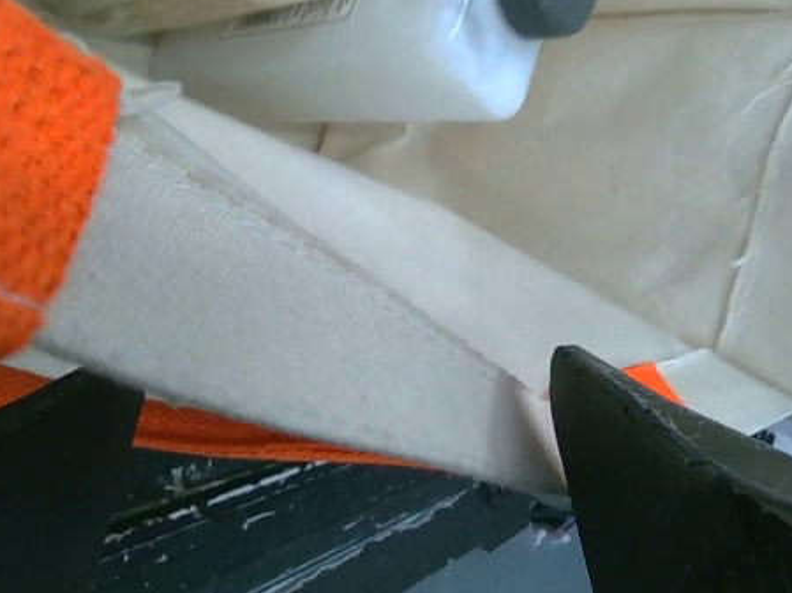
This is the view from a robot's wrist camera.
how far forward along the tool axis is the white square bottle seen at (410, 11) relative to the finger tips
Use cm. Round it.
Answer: Approximately 9 cm.
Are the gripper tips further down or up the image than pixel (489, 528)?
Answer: The gripper tips are further up in the image.
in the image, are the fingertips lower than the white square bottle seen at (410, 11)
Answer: Yes.
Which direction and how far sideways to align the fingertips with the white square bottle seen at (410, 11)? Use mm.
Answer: Best guess: 16 mm right.
